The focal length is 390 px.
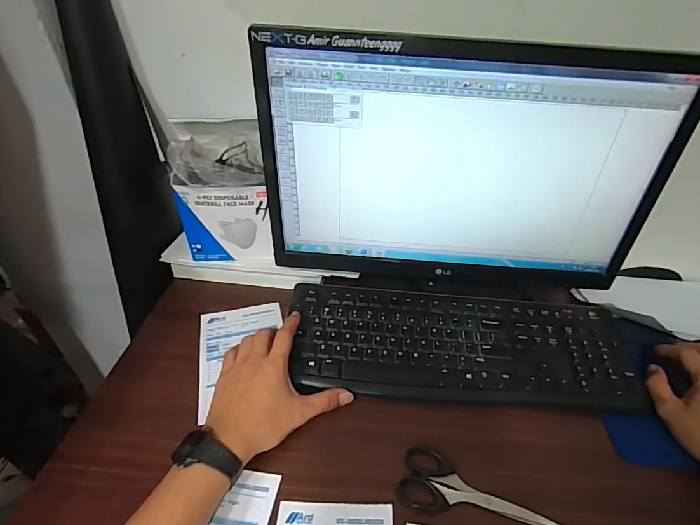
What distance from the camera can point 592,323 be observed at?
499mm

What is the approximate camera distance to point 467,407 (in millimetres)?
425

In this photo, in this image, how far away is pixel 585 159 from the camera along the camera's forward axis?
39.9 centimetres

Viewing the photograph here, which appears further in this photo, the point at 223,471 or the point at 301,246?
the point at 301,246

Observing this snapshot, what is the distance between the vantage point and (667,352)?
0.449m

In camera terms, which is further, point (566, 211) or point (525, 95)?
point (566, 211)

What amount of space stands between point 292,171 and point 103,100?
0.250m

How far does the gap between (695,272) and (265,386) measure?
770 mm

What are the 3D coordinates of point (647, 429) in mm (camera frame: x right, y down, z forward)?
(330, 185, 407)

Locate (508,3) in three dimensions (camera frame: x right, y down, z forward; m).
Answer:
(0.338, -0.549, 0.803)

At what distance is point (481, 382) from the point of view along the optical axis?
1.455 ft

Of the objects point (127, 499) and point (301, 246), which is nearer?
point (127, 499)

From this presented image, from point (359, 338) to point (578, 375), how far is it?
0.269m

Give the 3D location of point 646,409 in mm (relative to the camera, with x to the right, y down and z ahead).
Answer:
(338, 167, 419)

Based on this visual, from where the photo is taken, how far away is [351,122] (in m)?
0.400

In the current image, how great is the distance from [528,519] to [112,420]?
433mm

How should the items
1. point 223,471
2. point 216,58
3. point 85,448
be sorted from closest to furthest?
point 223,471 < point 85,448 < point 216,58

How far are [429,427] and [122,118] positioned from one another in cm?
52.3

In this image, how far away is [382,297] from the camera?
533mm

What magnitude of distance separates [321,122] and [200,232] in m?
0.240

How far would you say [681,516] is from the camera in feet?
1.156

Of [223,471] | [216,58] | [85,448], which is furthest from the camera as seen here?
[216,58]

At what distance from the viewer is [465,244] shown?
487 mm
